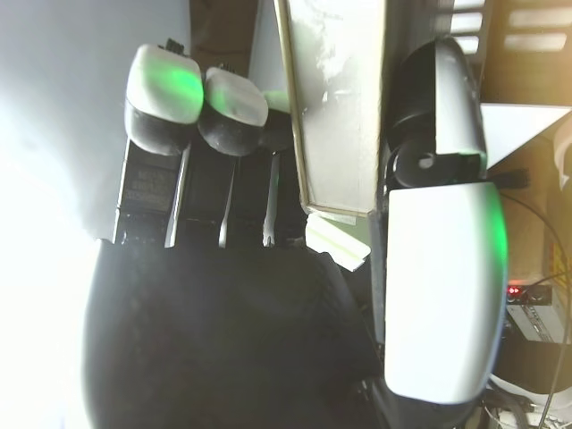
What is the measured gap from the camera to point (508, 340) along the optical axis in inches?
31.81

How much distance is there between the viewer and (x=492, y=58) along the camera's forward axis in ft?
1.03

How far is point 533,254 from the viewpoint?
2.252ft

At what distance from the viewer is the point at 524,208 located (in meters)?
0.76

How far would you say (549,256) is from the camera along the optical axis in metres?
0.68

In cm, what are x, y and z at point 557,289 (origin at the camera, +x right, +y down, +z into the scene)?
(59.0, 12.0, 65.0)

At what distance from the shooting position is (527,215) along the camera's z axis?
0.75 metres

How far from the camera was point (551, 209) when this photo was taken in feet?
2.39

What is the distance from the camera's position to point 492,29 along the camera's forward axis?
312 mm

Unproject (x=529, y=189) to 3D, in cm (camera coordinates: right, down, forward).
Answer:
(63.3, -12.6, 78.7)

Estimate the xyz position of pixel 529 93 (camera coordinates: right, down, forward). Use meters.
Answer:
(0.244, -0.148, 0.300)

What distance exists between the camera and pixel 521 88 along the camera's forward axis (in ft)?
0.99
